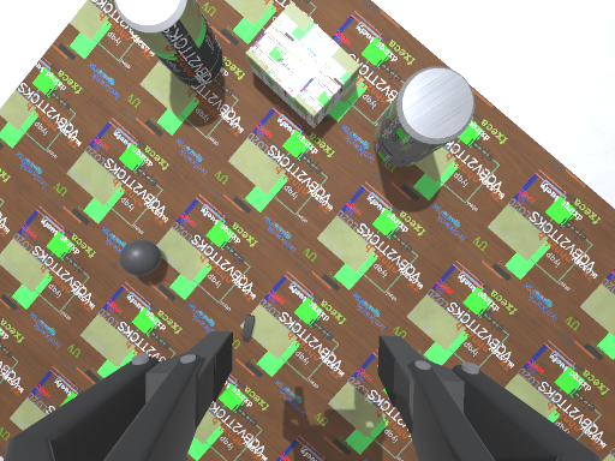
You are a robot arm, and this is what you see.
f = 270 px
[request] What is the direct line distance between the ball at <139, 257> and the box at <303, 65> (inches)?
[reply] about 12.2 inches
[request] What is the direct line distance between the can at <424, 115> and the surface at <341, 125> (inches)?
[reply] about 5.2 inches
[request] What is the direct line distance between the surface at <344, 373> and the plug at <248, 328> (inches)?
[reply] about 5.8 inches
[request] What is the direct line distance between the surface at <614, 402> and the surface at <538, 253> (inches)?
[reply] about 8.9 inches
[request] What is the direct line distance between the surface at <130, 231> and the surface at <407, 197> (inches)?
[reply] about 15.3 inches
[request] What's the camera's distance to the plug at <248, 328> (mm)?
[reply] about 368 millimeters
